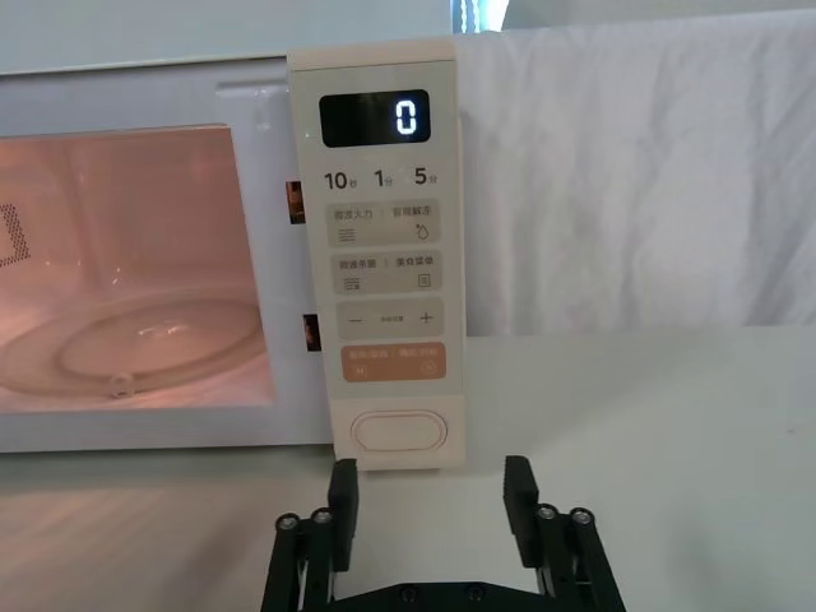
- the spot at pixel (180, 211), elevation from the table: 129 millimeters.
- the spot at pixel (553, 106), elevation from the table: 219 millimeters.
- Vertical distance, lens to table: 219 millimeters.
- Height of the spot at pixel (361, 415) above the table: 53 millimeters.
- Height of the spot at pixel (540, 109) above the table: 216 millimeters.
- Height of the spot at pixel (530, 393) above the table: 0 millimeters.
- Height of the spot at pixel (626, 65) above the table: 256 millimeters.
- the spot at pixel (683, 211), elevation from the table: 103 millimeters.
